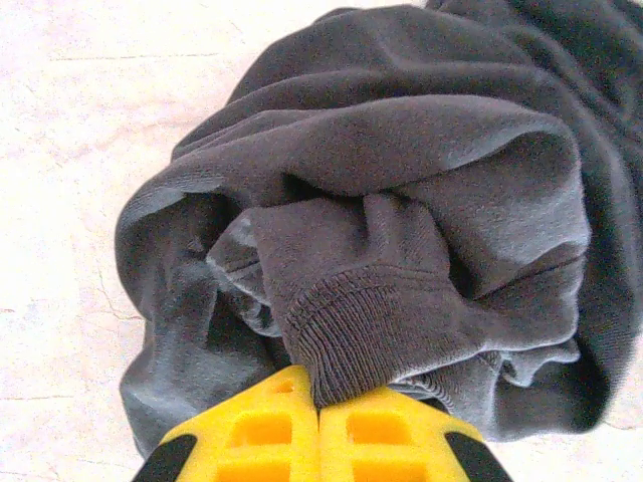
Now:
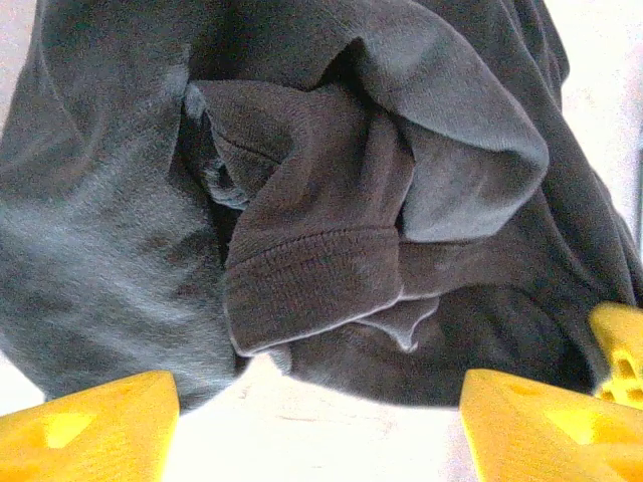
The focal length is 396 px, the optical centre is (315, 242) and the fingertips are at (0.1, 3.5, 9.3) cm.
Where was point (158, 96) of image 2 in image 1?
[180, 291]
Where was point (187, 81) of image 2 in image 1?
[204, 261]
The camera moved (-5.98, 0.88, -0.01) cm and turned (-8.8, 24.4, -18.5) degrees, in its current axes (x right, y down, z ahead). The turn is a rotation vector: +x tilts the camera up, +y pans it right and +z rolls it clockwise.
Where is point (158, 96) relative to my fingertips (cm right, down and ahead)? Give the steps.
Match in image 1: (180, 291)
Lens distortion: small
Corrected for the turn = (180, 291) rotated by (8.8, -24.4, 18.5) degrees = (-56, 143)
Parallax in x = -56 - 158 = -214 px
Pixels from centre = -56 - 315 = -371 px
Depth = (focal length * move right - pixels from centre * move ahead) / parallax = (396 * (-5.98) - (-371) * (-0.01)) / (-214) = (-2368.08 - 3.71) / (-214) = -2371.79 / (-214) = 11.1 cm
Right of the camera = (x - centre x) * depth / focal length = (158 - 315) * 11.1 / 396 = -4.4 cm
Down from the camera = (y - centre y) * depth / focal length = (96 - 242) * 11.1 / 396 = -4.1 cm
Offset = (right, down, depth) - fingertips = (-4.4, -4.1, 11.1) - (0.1, 3.5, 9.3) = (-4.5, -7.6, 1.8) cm
If I closed now, would that point be between the fingertips? no
